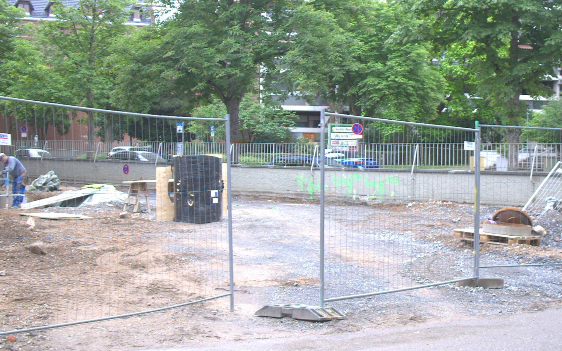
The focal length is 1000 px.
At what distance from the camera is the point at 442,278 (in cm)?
1340

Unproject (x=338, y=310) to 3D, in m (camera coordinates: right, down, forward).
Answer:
(0.64, 1.47, 10.71)

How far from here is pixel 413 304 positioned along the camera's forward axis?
1113cm

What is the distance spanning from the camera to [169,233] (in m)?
19.6

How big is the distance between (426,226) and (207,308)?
11.4 meters

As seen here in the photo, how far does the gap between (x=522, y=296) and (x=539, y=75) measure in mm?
19679

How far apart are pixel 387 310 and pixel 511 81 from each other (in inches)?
848

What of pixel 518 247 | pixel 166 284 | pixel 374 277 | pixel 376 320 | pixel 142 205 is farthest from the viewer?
pixel 142 205

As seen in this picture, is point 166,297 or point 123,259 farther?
point 123,259

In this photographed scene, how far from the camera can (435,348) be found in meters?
8.41

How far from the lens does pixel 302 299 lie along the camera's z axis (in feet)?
37.9

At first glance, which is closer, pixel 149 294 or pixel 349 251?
pixel 149 294

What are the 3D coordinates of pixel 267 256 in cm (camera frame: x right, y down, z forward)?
(-18, 132, 1585)

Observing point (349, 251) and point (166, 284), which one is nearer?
point (166, 284)

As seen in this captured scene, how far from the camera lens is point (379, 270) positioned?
14261 mm

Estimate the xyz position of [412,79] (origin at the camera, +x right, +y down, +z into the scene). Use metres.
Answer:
(7.14, -4.89, 53.67)

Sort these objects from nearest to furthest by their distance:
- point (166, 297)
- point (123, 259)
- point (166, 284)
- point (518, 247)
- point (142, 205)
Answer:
1. point (166, 297)
2. point (166, 284)
3. point (123, 259)
4. point (518, 247)
5. point (142, 205)

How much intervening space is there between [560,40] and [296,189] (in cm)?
944

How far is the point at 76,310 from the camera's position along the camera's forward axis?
388 inches

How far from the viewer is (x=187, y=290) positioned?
1162cm

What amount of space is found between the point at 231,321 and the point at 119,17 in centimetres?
3918

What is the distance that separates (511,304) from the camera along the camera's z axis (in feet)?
36.2

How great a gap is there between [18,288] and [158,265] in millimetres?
2674
